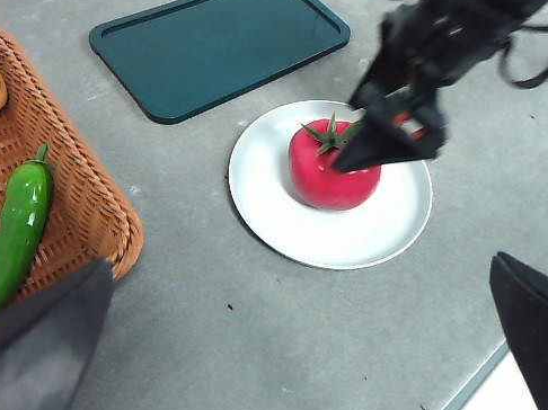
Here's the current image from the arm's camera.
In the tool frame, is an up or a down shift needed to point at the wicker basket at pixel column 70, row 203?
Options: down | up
down

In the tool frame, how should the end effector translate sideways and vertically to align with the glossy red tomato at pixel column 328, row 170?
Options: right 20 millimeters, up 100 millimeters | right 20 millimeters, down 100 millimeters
right 20 millimeters, down 100 millimeters

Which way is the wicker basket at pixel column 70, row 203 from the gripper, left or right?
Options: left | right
left

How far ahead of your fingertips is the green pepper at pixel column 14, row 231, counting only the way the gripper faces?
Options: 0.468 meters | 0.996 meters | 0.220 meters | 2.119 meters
0.220 meters

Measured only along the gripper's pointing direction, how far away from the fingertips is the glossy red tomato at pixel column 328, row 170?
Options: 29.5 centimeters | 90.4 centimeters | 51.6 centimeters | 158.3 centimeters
29.5 centimeters

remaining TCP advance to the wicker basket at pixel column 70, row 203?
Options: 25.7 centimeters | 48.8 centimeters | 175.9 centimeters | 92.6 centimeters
25.7 centimeters

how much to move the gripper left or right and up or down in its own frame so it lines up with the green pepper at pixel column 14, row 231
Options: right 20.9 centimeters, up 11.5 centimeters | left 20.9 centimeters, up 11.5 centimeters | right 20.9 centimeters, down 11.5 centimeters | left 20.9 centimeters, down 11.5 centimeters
left 20.9 centimeters, down 11.5 centimeters

